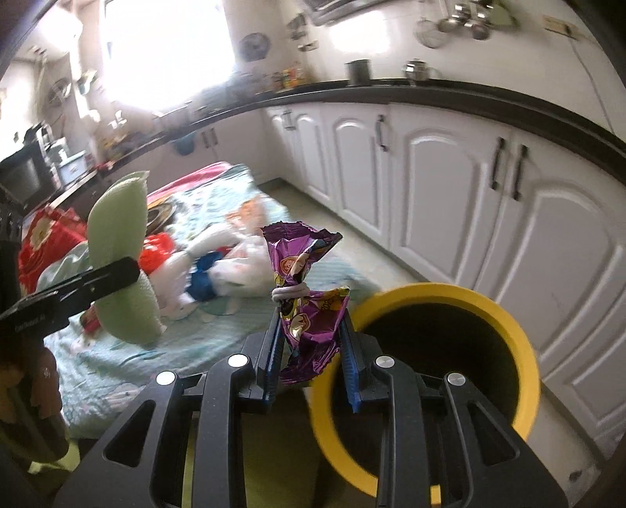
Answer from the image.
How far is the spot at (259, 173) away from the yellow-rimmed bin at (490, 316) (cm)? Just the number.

179.3

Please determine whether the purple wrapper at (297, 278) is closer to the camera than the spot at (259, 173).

Yes

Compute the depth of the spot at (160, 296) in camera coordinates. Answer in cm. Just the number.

27.5

